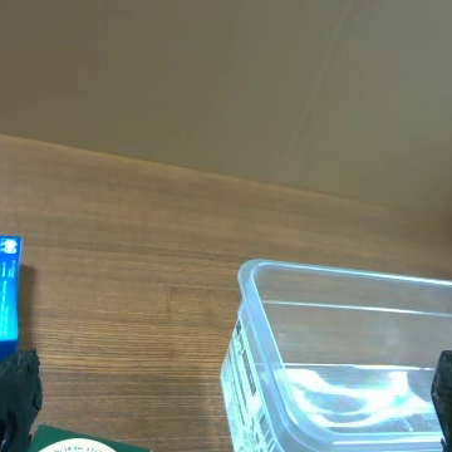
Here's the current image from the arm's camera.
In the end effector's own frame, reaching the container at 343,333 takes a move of 3 inches to the right, 6 inches down and 8 inches forward.
